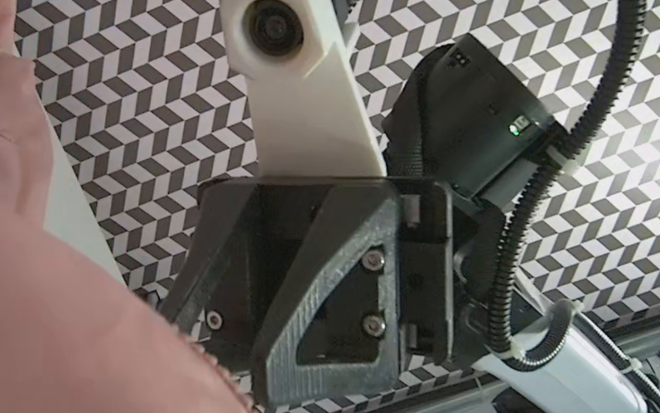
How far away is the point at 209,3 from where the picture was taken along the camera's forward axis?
1.920 ft

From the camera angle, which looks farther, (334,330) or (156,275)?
(156,275)

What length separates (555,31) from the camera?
64.9 centimetres

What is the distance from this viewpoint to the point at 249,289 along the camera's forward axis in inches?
7.67

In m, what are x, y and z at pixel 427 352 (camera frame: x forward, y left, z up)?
(0.210, -0.032, -0.048)

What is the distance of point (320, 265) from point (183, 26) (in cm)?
49.5

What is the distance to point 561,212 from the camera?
746 mm

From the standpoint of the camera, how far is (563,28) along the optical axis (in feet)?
2.13

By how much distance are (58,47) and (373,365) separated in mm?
546

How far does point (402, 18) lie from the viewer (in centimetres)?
62.0

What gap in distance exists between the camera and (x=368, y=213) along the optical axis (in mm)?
179

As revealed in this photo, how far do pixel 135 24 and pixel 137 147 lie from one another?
5.40 inches

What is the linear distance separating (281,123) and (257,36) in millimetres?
31

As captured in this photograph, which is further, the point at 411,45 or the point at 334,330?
the point at 411,45

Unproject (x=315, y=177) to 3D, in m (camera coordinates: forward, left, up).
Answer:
(0.208, 0.006, 0.010)

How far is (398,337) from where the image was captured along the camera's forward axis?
7.69 inches

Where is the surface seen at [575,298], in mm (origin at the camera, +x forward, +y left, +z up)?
(794, -305, -106)

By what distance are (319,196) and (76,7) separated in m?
0.50

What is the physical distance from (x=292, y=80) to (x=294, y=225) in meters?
0.05

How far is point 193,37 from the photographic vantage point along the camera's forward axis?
597mm
